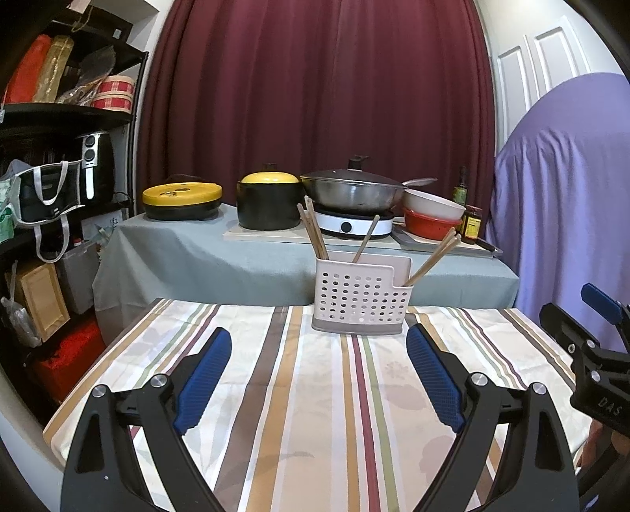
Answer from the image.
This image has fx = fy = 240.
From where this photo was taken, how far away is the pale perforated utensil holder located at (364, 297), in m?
approx. 0.431 metres
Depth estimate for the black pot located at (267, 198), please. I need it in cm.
approx. 67.0 centimetres
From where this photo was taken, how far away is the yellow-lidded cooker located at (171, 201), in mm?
approx. 615 millimetres
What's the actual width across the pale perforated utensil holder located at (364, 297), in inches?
approx. 7.1 inches
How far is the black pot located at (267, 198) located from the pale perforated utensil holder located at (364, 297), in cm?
approx. 41.7 centimetres
